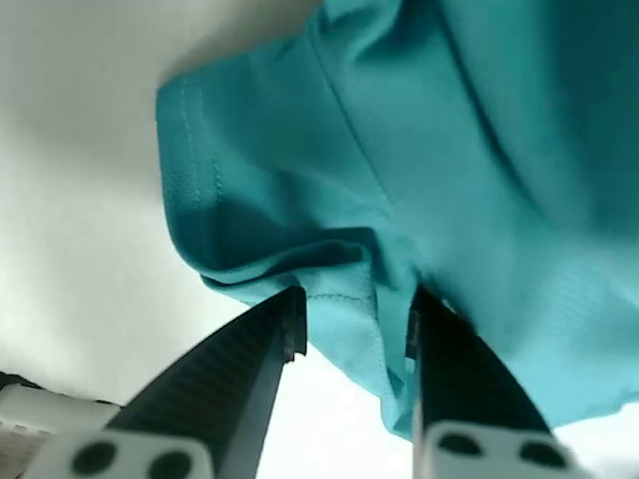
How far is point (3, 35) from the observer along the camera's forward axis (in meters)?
0.12

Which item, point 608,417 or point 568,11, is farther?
point 608,417

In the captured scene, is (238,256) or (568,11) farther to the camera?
(238,256)

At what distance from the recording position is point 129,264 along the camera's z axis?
0.499ft

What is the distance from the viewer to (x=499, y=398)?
8.8cm

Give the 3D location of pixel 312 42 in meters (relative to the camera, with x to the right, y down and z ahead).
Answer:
(-0.002, -0.044, 0.104)

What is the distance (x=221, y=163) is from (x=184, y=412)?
0.209 ft

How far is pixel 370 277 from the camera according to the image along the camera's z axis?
133 mm

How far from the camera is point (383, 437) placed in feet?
0.60

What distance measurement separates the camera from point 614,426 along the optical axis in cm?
15.8

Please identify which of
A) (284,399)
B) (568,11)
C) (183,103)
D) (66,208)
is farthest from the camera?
(284,399)

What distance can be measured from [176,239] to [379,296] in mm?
61

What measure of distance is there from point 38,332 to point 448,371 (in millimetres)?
156

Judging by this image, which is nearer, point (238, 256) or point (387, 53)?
point (387, 53)

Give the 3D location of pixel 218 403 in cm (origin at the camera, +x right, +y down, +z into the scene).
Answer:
(-1.9, 3.1, 8.9)

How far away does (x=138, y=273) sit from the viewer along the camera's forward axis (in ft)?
0.50

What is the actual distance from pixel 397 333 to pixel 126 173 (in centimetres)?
9.2

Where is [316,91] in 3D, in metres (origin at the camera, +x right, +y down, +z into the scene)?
(-0.001, -0.035, 0.110)

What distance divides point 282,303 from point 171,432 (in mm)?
51

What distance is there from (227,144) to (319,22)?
3.8 cm

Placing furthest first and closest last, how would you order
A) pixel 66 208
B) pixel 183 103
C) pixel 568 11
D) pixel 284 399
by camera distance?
pixel 284 399, pixel 66 208, pixel 183 103, pixel 568 11

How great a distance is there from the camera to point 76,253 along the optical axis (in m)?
0.15

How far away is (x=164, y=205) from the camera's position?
131 mm
